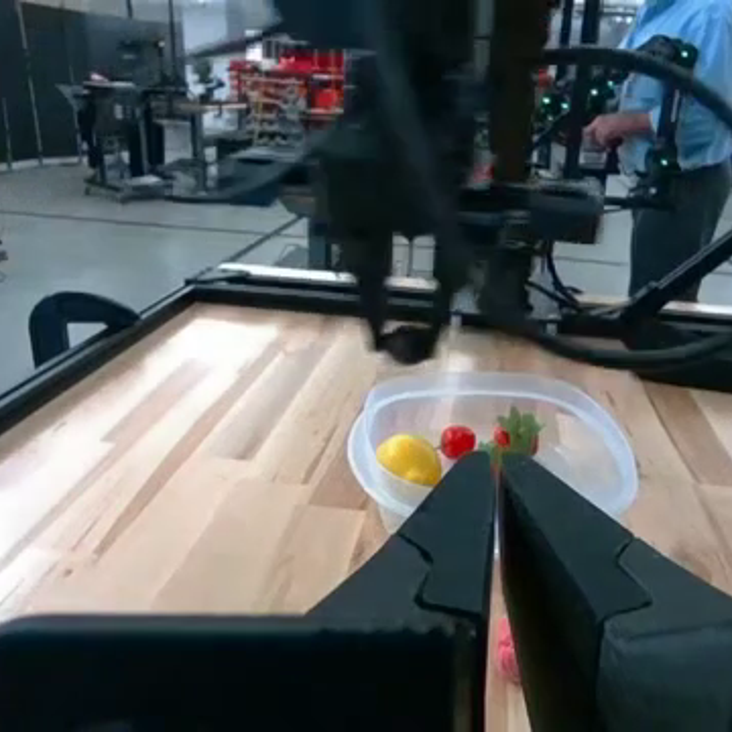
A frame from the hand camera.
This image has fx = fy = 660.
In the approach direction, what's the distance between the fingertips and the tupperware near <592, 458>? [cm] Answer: 33.4
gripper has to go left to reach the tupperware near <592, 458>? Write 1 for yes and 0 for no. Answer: 0
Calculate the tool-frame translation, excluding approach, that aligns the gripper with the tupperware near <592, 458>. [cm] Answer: right by 9.6; down by 16.9
